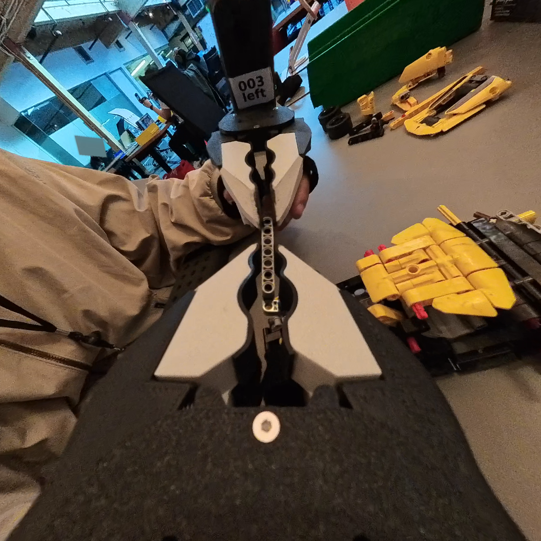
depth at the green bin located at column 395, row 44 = 0.394 m
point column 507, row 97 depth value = 0.262 m
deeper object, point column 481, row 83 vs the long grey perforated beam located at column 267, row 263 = Point column 481, row 83
